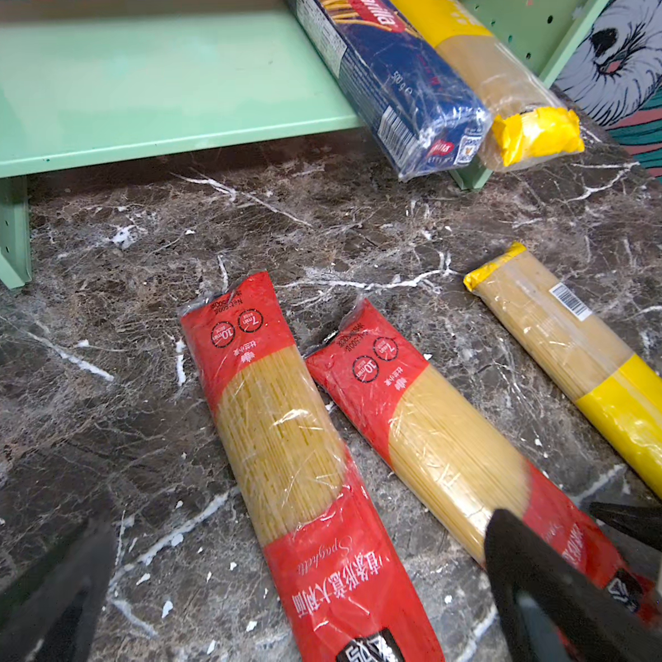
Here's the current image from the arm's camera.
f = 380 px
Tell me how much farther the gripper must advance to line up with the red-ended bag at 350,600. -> 7 cm
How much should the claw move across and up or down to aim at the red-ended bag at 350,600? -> right by 3 cm and down by 15 cm
